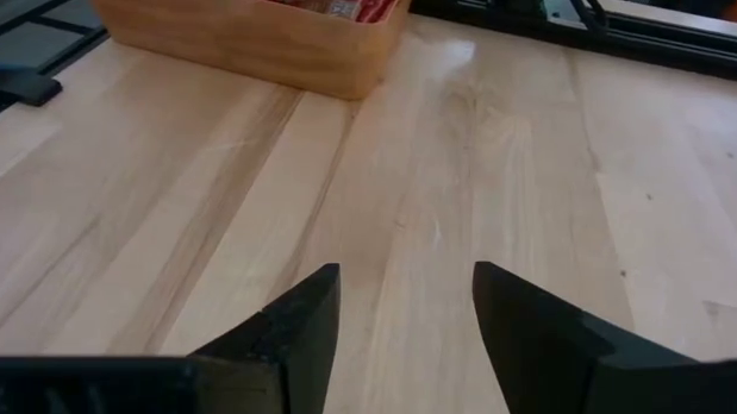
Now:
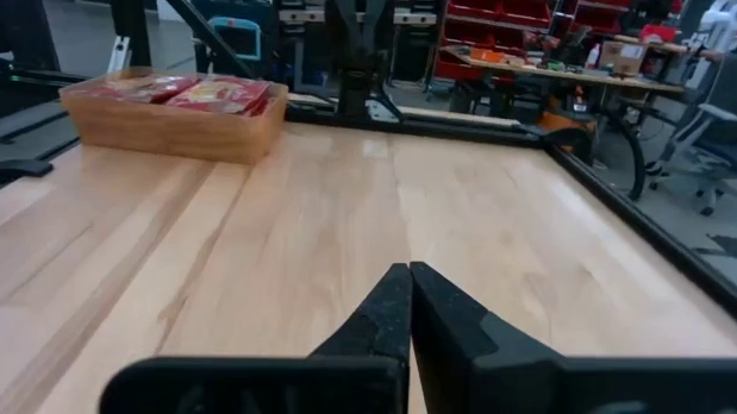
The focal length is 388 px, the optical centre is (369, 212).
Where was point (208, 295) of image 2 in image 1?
out of view
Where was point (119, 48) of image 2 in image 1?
out of view
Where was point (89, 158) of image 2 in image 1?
[118, 69]
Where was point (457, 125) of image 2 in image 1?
[683, 39]
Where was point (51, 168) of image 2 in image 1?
[58, 89]
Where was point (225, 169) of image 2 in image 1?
[316, 107]
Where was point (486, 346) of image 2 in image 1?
on the gripper
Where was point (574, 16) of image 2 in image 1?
out of view
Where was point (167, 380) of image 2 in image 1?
on the gripper
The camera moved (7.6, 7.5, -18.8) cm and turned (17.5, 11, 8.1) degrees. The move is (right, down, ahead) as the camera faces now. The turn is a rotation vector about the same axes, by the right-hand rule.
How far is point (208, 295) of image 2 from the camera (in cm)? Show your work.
Same point in image 1: out of view, so can't triangulate
Depth ~ 29.8 cm
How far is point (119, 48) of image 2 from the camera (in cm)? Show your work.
Same point in image 1: out of view, so can't triangulate
Depth ~ 58.5 cm
